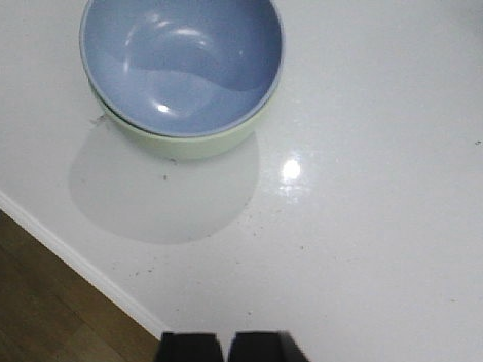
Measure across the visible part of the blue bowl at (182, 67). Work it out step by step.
Physical span ~ 12.8 cm
Edge pixels: (84, 68), (280, 68)
Apparent span = 280 - 84 = 196 px
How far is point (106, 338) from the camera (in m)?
1.126
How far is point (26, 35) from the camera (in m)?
0.436
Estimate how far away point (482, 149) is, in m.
0.394
